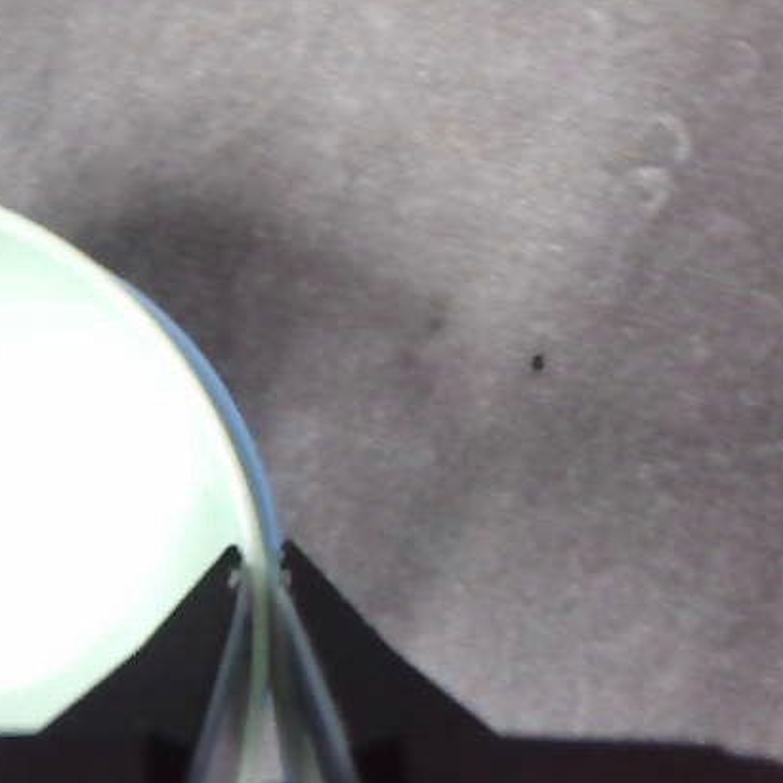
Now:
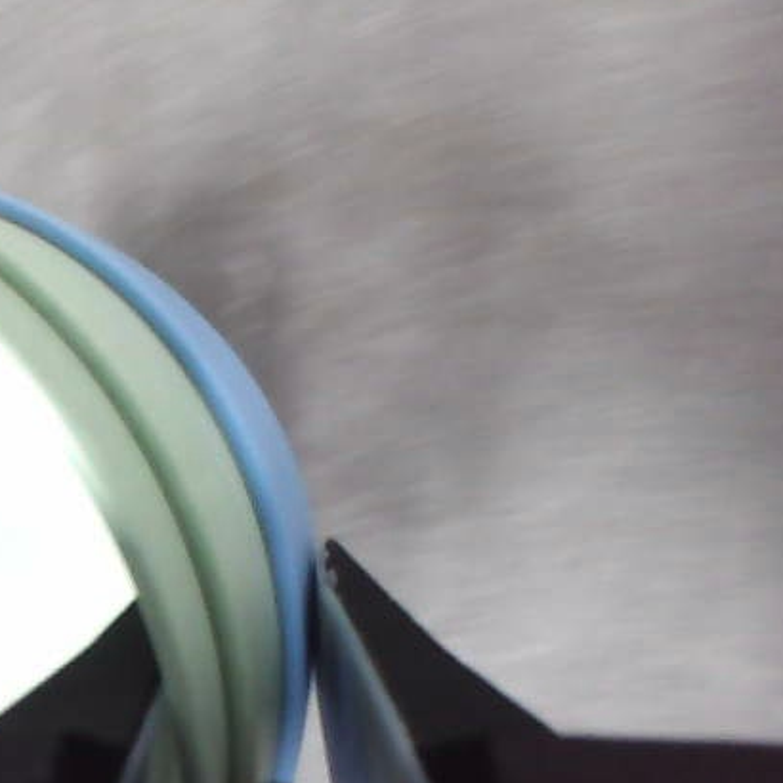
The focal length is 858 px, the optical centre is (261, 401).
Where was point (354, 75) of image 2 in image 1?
out of view
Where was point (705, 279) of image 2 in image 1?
out of view
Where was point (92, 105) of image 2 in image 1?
out of view
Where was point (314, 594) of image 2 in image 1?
on the gripper
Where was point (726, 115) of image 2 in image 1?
out of view
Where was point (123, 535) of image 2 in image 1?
moved
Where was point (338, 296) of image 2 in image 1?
out of view
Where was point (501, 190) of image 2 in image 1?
out of view
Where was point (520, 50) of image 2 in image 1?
out of view
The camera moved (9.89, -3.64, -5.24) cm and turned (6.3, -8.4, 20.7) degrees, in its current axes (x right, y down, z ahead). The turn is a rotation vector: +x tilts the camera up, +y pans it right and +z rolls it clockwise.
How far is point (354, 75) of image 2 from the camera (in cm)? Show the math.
Match in image 1: out of view, so can't triangulate
Estimated depth ≈ 23.2 cm
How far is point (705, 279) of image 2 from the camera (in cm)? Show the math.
Match in image 1: out of view, so can't triangulate
Estimated depth ≈ 19.6 cm
